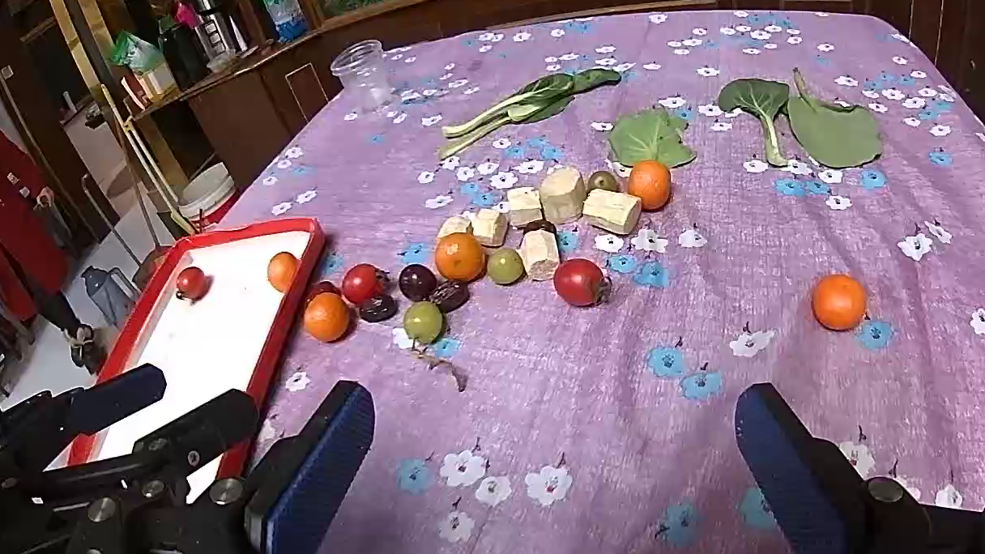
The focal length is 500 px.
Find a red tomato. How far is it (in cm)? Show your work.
Location: (581, 282)
Edge pixels: (560, 264), (601, 301)
Size in the image = sqrt((601 - 560)**2 + (301 - 264)**2) = 55 px
Physical size ~ 3.5 cm
Depth = focal length * physical size / size in the image = 500 * 3.5 / 55 = 31.8 cm
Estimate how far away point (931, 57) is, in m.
1.087
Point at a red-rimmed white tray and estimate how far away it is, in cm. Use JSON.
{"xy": [212, 344], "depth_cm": 35.6}
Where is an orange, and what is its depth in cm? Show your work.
Location: (649, 180)
Edge pixels: (648, 159), (648, 210)
Size in the image = 210 - 159 = 51 px
Physical size ~ 3.8 cm
Depth = focal length * physical size / size in the image = 500 * 3.8 / 51 = 37.3 cm
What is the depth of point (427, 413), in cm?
28.4
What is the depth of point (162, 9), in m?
1.515
